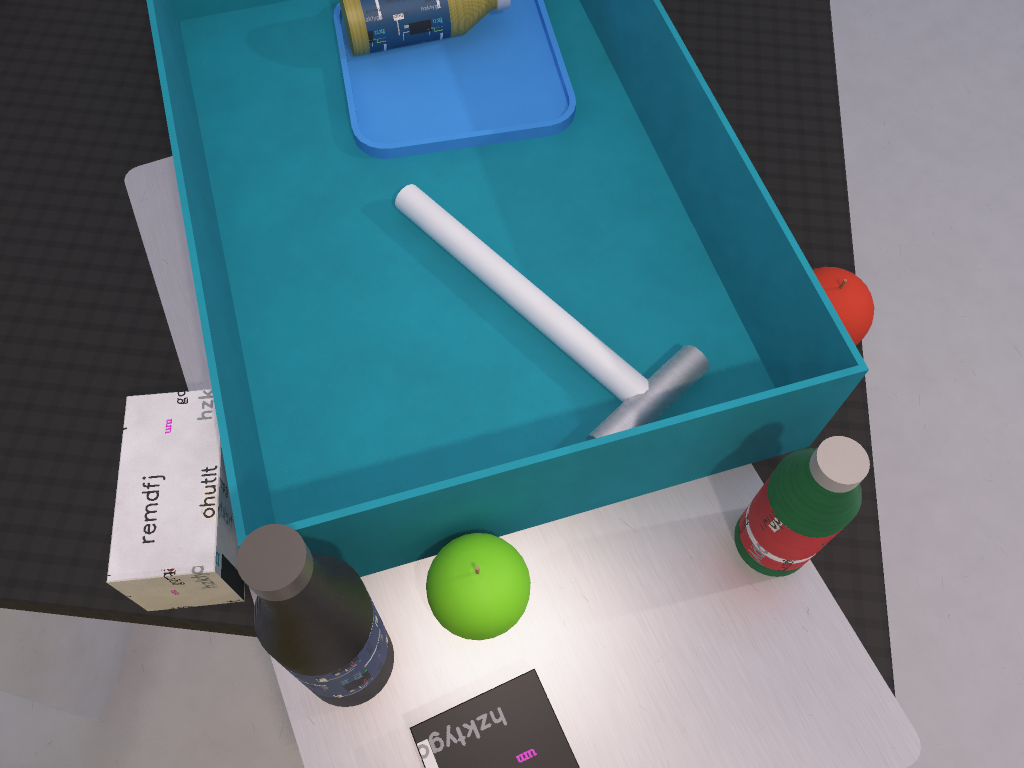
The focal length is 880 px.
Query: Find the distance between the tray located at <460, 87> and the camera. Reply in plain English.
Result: The z-distance from the camera to the tray located at <460, 87> is 826 millimeters.
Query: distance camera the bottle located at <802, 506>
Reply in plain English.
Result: The bottle located at <802, 506> sits 523 millimeters from the camera.
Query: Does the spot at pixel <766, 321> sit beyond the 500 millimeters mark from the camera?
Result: yep
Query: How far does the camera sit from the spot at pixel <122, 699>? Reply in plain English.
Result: The camera sees the spot at pixel <122, 699> at a depth of 1284 millimeters.
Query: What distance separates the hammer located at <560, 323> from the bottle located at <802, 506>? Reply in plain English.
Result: From the hammer located at <560, 323> to the bottle located at <802, 506> it is 239 millimeters.
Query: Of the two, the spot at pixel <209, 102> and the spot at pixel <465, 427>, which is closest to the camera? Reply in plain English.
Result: When the spot at pixel <209, 102> and the spot at pixel <465, 427> are compared by distance to the camera, the closer is the spot at pixel <465, 427>.
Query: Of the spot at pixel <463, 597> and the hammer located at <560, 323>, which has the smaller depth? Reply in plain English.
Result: Looking at the spot at pixel <463, 597> and the hammer located at <560, 323>, what sits nearer the lens is the spot at pixel <463, 597>.
